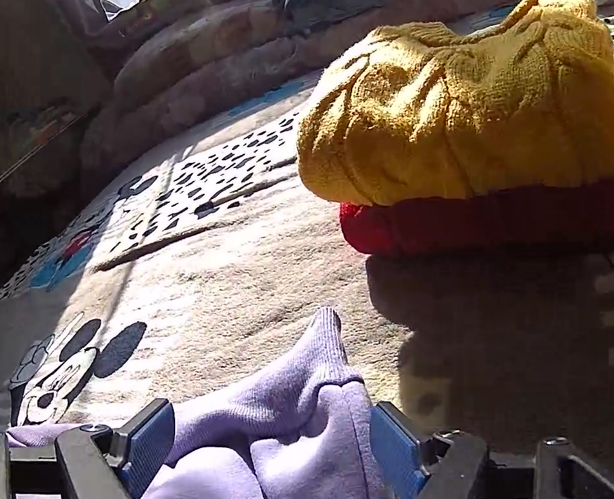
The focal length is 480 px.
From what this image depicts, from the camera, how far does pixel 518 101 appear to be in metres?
0.199

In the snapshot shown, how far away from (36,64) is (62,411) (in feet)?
6.014

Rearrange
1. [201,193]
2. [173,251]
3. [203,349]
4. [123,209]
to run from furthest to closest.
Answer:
[123,209]
[201,193]
[173,251]
[203,349]

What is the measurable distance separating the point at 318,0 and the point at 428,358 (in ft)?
3.110

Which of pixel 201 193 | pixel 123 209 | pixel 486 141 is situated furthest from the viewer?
pixel 123 209

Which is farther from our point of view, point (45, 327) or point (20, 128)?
point (20, 128)

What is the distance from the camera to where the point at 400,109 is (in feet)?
0.809

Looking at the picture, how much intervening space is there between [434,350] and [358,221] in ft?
0.327

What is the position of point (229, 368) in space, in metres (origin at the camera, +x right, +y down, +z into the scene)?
(-0.050, 0.077, 0.306)

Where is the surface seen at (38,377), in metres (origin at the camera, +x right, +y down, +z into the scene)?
(-0.287, 0.133, 0.445)

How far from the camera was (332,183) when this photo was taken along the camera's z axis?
0.270m

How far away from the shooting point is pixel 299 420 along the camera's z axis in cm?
20.6

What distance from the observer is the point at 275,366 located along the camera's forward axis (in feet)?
0.758

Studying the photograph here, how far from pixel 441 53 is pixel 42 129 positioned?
166.6cm

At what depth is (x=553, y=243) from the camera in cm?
24.4

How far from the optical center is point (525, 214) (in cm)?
23.9

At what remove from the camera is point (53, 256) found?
84.2 centimetres

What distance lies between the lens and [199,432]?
23.2 cm

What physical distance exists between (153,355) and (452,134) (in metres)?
0.276

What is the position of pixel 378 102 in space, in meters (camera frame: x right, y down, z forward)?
(0.040, -0.082, 0.257)

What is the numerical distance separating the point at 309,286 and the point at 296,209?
0.438 feet

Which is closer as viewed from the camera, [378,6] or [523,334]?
[523,334]

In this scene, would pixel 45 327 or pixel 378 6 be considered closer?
pixel 45 327
